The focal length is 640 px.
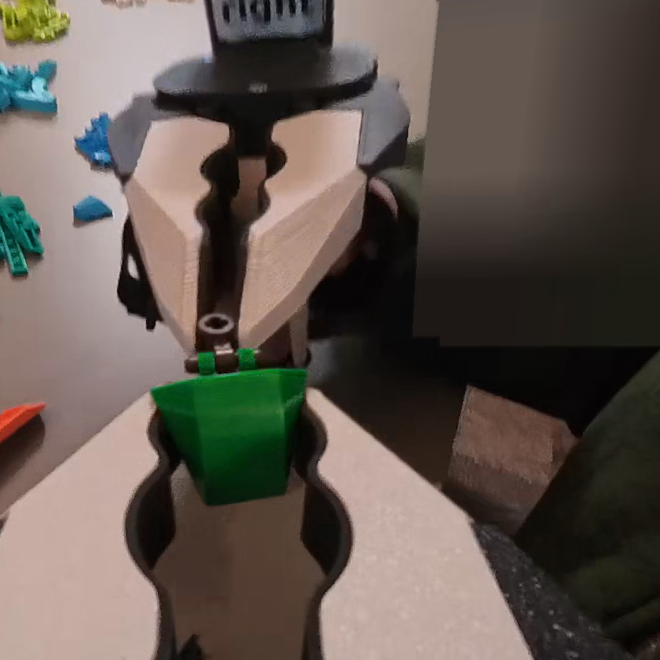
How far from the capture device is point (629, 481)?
0.761ft

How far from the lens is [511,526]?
92.6 centimetres

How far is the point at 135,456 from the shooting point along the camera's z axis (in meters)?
0.102

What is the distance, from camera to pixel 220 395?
115 mm

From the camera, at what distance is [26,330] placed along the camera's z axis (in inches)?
11.53

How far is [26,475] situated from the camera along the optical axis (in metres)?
0.236

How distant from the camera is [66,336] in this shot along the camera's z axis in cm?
29.6

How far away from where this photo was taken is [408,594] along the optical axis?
0.260 ft

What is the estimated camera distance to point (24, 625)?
67 millimetres
